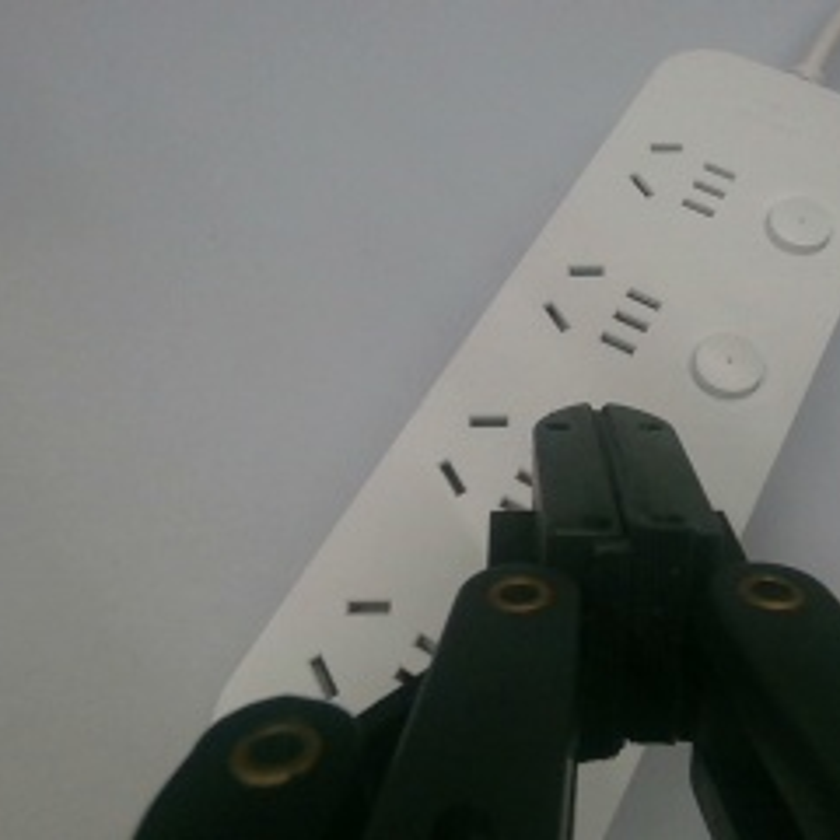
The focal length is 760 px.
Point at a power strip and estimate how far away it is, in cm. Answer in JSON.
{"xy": [670, 299], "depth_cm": 16.4}
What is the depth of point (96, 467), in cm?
17.9
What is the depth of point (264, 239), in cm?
20.9
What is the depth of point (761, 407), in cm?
15.3
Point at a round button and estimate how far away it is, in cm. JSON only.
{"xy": [729, 365], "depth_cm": 15.6}
